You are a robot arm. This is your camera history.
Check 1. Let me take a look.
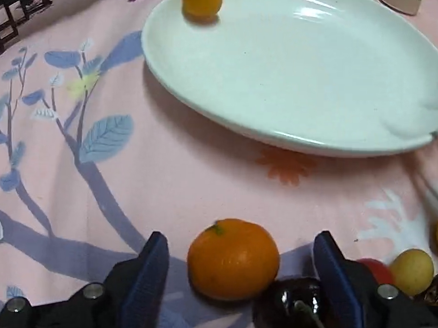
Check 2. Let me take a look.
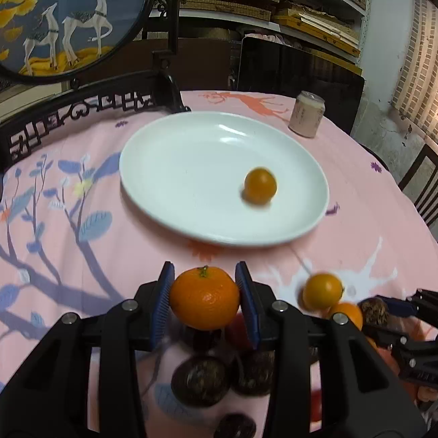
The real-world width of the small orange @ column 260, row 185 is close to four centimetres.
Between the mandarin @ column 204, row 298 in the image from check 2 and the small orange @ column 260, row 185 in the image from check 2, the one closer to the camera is the mandarin.
